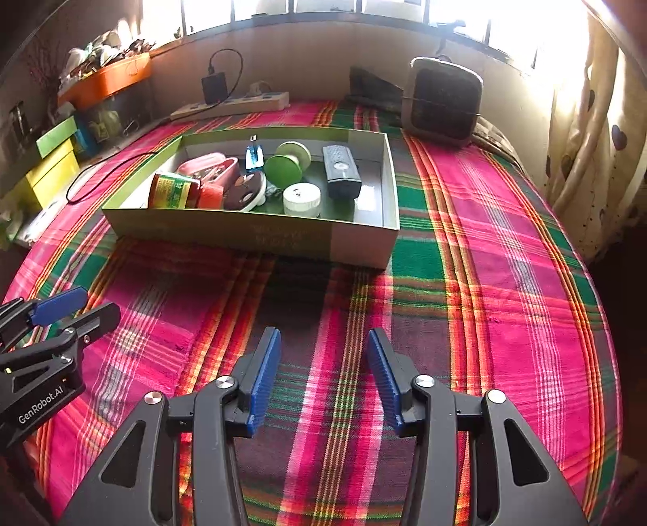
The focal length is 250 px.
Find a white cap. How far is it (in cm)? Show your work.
Position in the image: (302, 198)
Edge pixels: (283, 200), (320, 200)
Size in the image = 320 − 283 = 37 px
Physical size ≈ 2.7 cm
Distance from the camera = focal length × physical size ÷ size in the image = 250 × 2.7 ÷ 37 = 18.2 cm
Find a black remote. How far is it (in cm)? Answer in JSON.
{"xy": [344, 183], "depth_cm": 18.1}
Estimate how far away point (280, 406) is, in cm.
10.6
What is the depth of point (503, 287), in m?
0.149
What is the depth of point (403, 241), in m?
0.174
